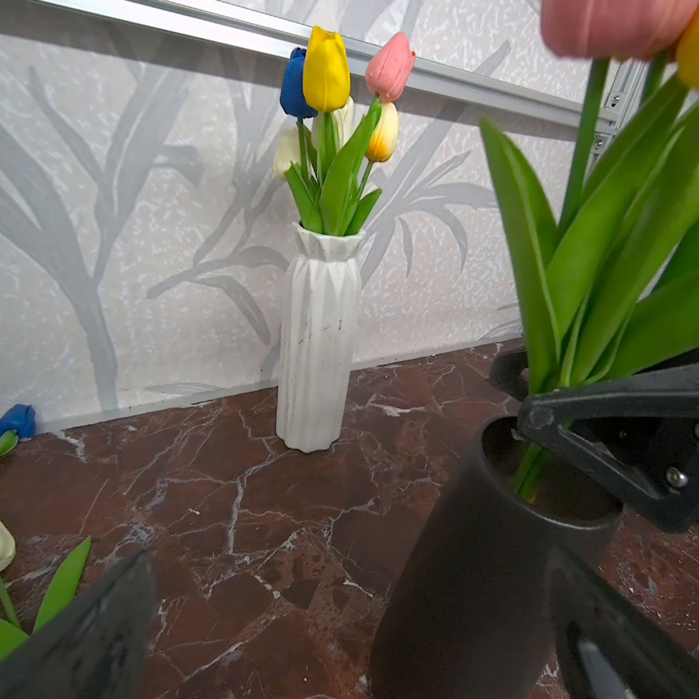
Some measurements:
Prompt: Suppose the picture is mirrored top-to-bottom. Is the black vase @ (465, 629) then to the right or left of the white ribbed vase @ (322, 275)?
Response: right

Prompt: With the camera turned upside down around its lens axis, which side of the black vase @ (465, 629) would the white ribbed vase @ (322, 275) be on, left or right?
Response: right

